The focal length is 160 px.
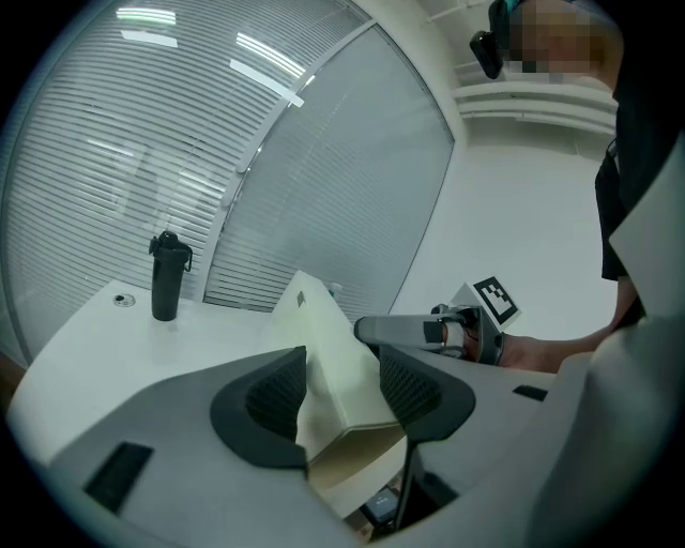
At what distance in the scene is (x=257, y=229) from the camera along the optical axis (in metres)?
0.494

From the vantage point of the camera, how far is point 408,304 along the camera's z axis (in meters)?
1.100

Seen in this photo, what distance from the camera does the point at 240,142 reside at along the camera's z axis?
366mm

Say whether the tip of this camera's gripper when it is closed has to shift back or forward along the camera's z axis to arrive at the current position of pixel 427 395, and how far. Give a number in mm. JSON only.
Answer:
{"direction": "back", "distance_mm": 58}

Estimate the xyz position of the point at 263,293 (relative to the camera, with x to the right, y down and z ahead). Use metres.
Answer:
(-0.301, 0.095, 0.570)

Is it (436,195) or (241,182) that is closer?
(241,182)

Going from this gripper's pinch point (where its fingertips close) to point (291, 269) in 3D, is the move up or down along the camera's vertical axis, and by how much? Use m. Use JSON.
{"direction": "up", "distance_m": 0.051}

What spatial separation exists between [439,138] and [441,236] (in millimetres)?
772

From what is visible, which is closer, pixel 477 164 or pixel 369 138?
pixel 369 138

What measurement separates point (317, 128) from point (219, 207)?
0.440m

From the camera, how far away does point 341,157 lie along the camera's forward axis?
583mm

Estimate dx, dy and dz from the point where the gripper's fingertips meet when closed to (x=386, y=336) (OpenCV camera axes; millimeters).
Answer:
(31, 7, 25)

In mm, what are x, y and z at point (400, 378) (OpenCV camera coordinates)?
(30, 57, 72)

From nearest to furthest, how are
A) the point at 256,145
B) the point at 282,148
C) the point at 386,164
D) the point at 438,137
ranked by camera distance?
1. the point at 256,145
2. the point at 282,148
3. the point at 386,164
4. the point at 438,137

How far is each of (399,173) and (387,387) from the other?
3.190 feet

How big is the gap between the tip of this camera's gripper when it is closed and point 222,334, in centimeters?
42.9

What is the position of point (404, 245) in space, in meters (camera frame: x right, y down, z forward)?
(0.393, -0.150, 1.012)

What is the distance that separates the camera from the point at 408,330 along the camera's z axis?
13.6cm

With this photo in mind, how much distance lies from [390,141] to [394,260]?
0.680 metres

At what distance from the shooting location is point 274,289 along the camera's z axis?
0.593m

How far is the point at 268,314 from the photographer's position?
0.562 m

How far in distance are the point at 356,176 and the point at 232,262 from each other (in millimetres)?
600

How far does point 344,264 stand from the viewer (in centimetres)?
76.0

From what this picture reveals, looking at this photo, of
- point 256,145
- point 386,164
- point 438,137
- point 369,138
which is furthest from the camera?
point 438,137

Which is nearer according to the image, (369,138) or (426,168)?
(369,138)

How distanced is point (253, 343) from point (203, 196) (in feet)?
1.470

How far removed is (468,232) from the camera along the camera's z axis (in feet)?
3.140
